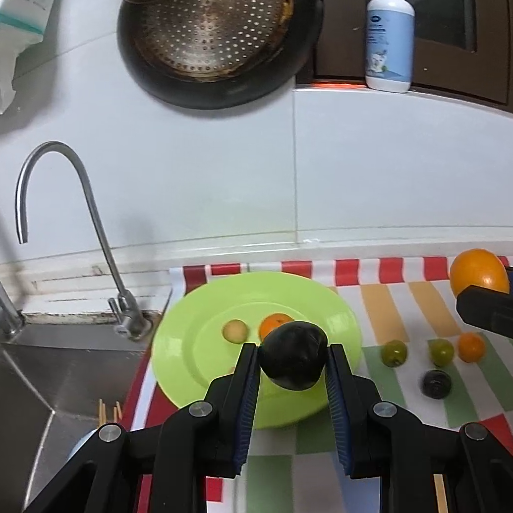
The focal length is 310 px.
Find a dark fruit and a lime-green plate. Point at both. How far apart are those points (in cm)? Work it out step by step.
Dark fruit: pixel (294, 351), depth ≈ 10.7 cm
Lime-green plate: pixel (192, 353), depth ≈ 30.1 cm
Difference across the image ≈ 11.9 cm
Depth difference = 30.1 - 10.7 = 19.4 cm
Straight-line distance = √(difference across the image² + depth difference²) = √(11.9² + 19.4²) = 22.8 cm
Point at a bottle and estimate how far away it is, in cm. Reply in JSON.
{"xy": [387, 22], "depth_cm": 25.1}
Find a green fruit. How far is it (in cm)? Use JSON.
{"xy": [442, 351], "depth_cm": 27.4}
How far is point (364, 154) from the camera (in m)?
0.346
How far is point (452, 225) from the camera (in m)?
0.412
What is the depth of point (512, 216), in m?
0.408
